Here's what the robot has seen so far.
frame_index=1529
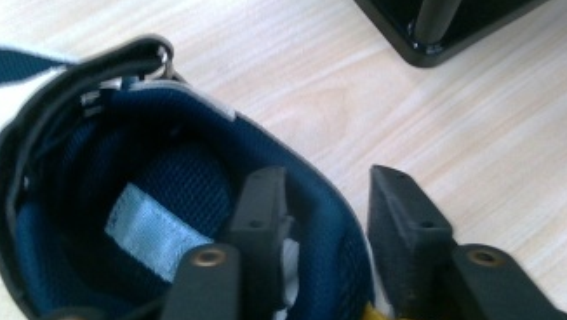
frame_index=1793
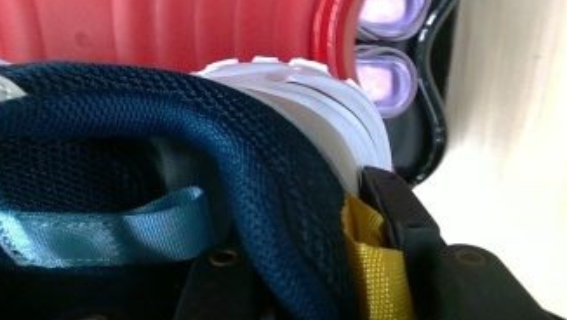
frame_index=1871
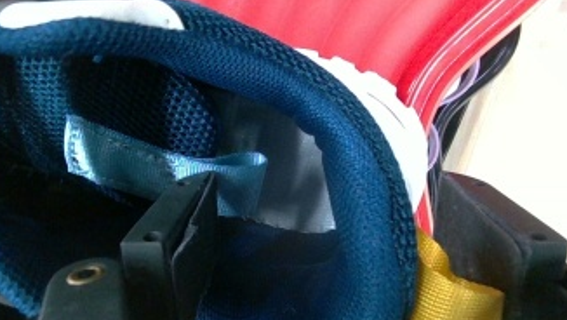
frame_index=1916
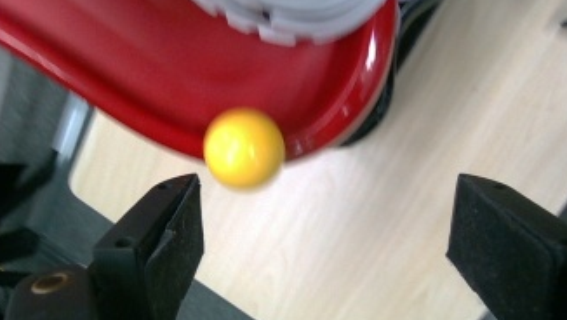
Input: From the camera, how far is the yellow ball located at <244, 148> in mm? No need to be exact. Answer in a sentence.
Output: The yellow ball located at <244, 148> sits about 151 millimetres away.
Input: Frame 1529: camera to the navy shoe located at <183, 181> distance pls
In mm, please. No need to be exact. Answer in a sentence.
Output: I'd estimate 163 millimetres.
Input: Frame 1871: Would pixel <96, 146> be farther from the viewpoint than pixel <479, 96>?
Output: no
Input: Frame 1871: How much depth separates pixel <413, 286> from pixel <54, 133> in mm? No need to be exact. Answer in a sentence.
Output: It's 52 millimetres deeper.
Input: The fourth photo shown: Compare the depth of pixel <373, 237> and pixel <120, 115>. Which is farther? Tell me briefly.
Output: pixel <373, 237>
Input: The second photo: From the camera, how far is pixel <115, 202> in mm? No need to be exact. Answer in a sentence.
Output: The depth is 89 millimetres.
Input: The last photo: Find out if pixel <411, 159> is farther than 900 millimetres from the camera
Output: no
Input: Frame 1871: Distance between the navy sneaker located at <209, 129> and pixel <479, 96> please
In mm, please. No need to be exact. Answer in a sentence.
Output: They're about 400 millimetres apart.
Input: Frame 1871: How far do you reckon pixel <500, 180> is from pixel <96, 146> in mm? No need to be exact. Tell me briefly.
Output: About 431 millimetres, straight-line.
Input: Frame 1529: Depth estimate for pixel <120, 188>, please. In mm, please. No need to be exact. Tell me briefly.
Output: Roughly 164 millimetres.
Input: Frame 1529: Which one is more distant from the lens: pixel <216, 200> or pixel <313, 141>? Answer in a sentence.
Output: I think pixel <313, 141>.
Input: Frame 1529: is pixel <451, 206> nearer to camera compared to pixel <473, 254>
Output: no
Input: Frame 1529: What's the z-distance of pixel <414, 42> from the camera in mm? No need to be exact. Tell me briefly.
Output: Depth: 188 millimetres.
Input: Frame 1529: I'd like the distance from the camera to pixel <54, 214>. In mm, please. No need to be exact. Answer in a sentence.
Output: The depth is 139 millimetres.
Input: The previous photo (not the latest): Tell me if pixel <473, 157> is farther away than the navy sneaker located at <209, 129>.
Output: yes
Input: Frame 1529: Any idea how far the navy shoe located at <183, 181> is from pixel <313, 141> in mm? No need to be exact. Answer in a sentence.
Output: I'd say 65 millimetres.
